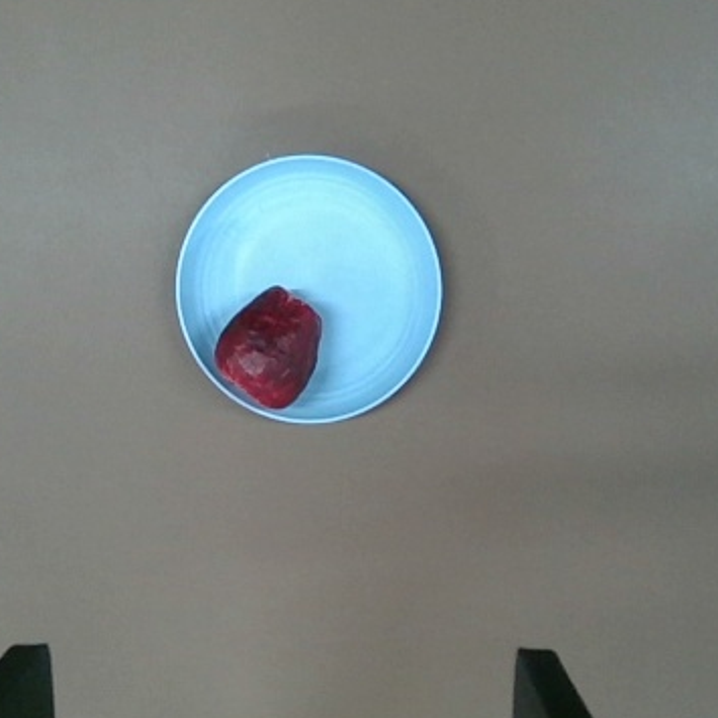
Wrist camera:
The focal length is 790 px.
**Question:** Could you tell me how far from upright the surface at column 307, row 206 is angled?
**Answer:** Roughly 83 degrees.

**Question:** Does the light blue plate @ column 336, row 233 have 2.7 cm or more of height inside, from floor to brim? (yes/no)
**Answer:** No.

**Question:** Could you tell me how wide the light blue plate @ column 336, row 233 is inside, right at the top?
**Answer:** Roughly 18.7 cm.

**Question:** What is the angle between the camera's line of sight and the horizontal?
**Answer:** Roughly 83 degrees.

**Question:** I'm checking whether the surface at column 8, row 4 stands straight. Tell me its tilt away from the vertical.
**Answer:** Roughly 90 degrees.

